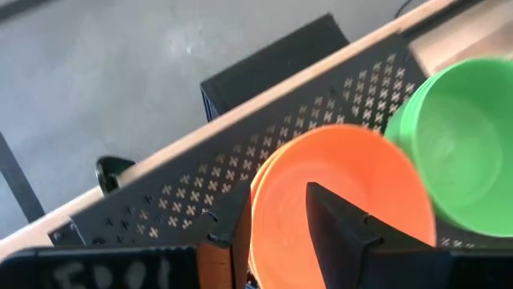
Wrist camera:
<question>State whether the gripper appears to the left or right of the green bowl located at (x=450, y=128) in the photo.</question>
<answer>left</answer>
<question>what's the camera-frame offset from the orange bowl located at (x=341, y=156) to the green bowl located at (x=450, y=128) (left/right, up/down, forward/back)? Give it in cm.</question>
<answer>10.8 right; 2.3 up; 4.4 forward</answer>
